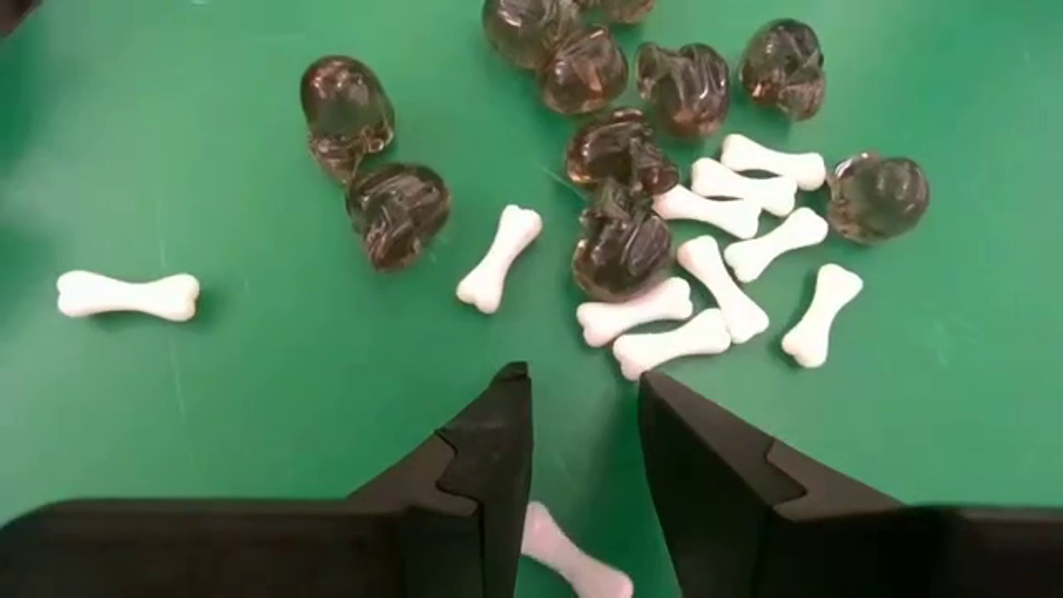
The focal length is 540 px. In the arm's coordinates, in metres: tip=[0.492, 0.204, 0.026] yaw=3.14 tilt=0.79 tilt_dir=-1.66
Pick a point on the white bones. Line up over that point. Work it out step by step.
White bones: pixel (668, 306)
Where the gripper would land: (581, 401)
Offset right in the picture ≈ 0.019 m
Offset up in the picture ≈ 0.019 m
Picture right, in the arm's axes = (cos(yaw), sin(yaw)) = (cos(3.14), sin(3.14)) = (-1.000, 0.002)
Picture up, in the arm's axes = (-sin(yaw), cos(yaw)) = (-0.002, -1.000)
Move = offset right · picture right + offset up · picture up = 0.019 · (-1.000, 0.002) + 0.019 · (-0.002, -1.000) = (-0.019, -0.019) m
New position = tip + move = (0.492, 0.204) + (-0.019, -0.019) = (0.473, 0.185) m
Length of the move = √((-0.019)² + (-0.019)²) = 0.027 m
Already lined up (within 0.02 m)? 0.027 ≥ 0.02, so no
